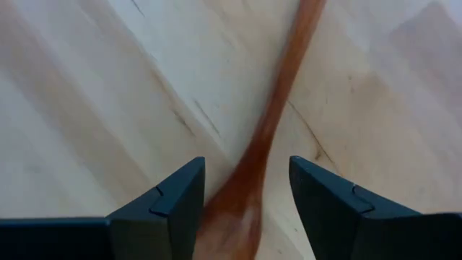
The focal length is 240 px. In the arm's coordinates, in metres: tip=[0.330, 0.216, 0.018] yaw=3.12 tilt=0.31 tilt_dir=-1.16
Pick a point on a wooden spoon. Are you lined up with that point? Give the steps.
Wooden spoon: pixel (278, 115)
Going straight down, the gripper lands at: (254, 158)
Offset right in the picture ~ 0.012 m
Offset up in the picture ~ 0.024 m
Picture right, in the arm's axes = (cos(yaw), sin(yaw)) = (cos(3.12), sin(3.12)) = (-1.000, 0.022)
Picture up, in the arm's axes = (-sin(yaw), cos(yaw)) = (-0.022, -1.000)
Move = offset right * picture right + offset up * picture up = 0.012 * (-1.000, 0.022) + 0.024 * (-0.022, -1.000) = (-0.013, -0.024) m
Target = tip + move = (0.330, 0.216) + (-0.013, -0.024) = (0.317, 0.192) m
Length of the move = sqrt((-0.013)**2 + (-0.024)**2) = 0.027 m
Lined up (within 0.02 m)? 0.027 >= 0.02, so no
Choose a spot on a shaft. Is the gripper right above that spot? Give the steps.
Shaft: pixel (249, 180)
Going straight down, the gripper lands at: (254, 158)
Offset right in the picture ~ -0.003 m
Offset up in the picture ~ -0.012 m
Picture right, in the arm's axes = (cos(yaw), sin(yaw)) = (cos(3.12), sin(3.12)) = (-1.000, 0.022)
Picture up, in the arm's axes = (-sin(yaw), cos(yaw)) = (-0.022, -1.000)
Move = offset right * picture right + offset up * picture up = -0.003 * (-1.000, 0.022) + (-0.012) * (-0.022, -1.000) = (0.003, 0.012) m
Target = tip + move = (0.330, 0.216) + (0.003, 0.012) = (0.333, 0.228) m
Length of the move = sqrt(0.003**2 + 0.012**2) = 0.012 m
Lined up (within 0.02 m)? 0.012 < 0.02, so yes
